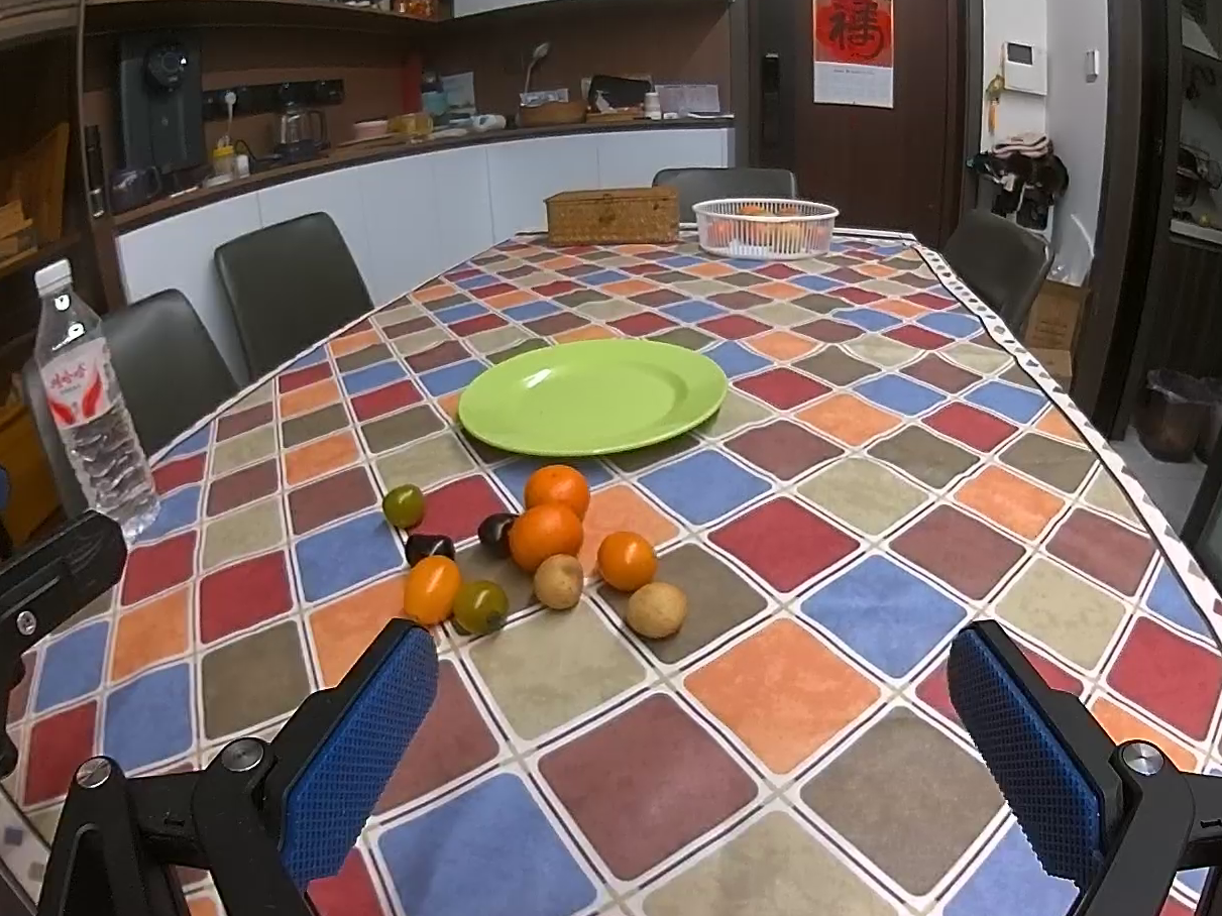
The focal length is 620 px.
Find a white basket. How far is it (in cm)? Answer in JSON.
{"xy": [737, 227], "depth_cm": 99.4}
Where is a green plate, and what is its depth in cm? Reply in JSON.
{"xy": [591, 395], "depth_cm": 52.2}
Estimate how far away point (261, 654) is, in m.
0.263
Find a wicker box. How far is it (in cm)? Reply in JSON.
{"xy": [580, 214], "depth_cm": 112.8}
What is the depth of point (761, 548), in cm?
35.0
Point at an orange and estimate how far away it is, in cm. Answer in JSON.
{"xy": [546, 533], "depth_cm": 31.5}
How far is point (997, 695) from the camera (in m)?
0.086
